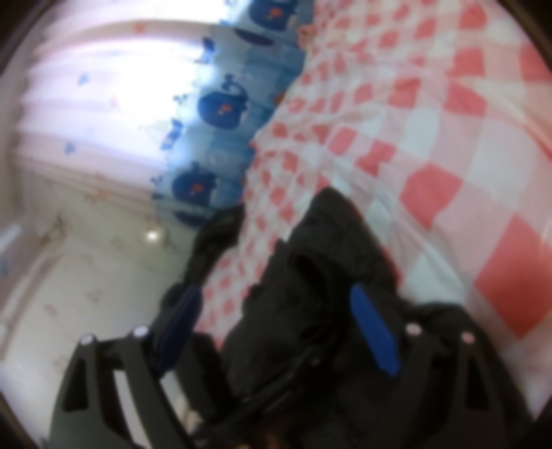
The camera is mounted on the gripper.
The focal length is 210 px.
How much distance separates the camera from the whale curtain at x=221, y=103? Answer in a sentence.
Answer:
I'd estimate 835 millimeters.
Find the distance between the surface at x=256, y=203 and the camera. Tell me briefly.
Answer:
About 773 millimeters.
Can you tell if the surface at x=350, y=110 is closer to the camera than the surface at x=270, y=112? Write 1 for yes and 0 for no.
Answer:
1
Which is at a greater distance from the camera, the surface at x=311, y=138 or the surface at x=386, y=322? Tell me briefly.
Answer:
The surface at x=311, y=138, I'd say.
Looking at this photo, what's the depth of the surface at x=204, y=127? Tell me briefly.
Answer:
Looks like 875 millimeters.
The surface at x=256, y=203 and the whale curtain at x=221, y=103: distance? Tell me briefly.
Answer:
Estimated: 525 millimeters.
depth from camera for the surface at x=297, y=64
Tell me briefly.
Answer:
About 789 millimeters.
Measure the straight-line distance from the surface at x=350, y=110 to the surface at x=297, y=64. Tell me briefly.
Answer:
737 millimeters
